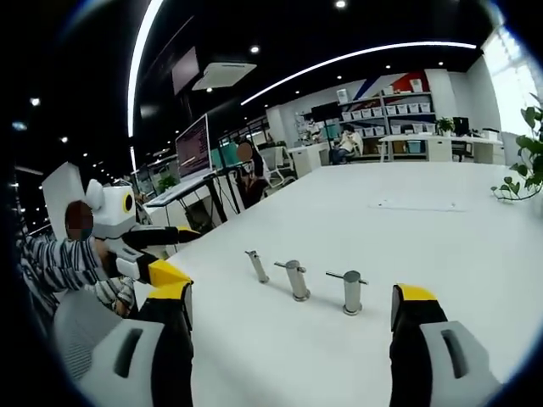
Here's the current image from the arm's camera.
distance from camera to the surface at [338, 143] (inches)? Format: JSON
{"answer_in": 163.7}
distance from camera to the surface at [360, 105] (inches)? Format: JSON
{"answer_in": 168.2}
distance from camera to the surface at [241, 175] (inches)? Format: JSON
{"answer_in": 93.9}
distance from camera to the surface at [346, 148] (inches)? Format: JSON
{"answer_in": 152.8}
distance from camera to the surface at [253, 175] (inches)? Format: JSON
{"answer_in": 96.2}
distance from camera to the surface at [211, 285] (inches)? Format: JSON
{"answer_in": 12.3}
